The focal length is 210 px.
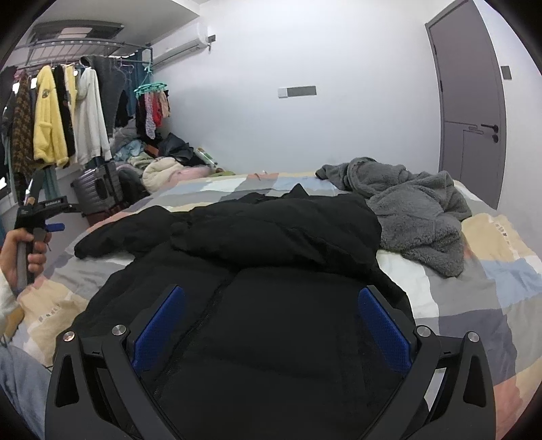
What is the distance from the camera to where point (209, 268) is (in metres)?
0.355

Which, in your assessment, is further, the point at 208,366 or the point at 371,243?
the point at 371,243

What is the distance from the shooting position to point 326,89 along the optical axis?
147.0 centimetres

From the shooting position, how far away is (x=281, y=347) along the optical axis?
199mm

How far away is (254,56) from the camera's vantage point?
4.723ft

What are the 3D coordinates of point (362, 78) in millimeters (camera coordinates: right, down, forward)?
(810, -1277, 1330)

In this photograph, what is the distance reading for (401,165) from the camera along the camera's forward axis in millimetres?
615

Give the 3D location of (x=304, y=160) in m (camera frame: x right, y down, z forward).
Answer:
(0.325, -0.600, 1.835)

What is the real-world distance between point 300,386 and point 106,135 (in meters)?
1.574

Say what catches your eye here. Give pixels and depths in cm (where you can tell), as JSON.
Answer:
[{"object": "patchwork bed", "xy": [474, 304]}, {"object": "jacket", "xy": [271, 270], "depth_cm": 32.9}, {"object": "suitcase", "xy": [97, 190], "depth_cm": 135.4}, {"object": "robe", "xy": [412, 209], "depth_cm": 37.8}]

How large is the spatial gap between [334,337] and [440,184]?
52.8cm

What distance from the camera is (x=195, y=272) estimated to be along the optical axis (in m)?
0.345

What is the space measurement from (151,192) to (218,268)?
5.740 feet

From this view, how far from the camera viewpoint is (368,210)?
1.150ft

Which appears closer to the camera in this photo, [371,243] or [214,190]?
[371,243]

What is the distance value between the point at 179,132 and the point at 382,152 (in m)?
2.063

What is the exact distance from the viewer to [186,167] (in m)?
1.821

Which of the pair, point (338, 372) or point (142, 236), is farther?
point (142, 236)
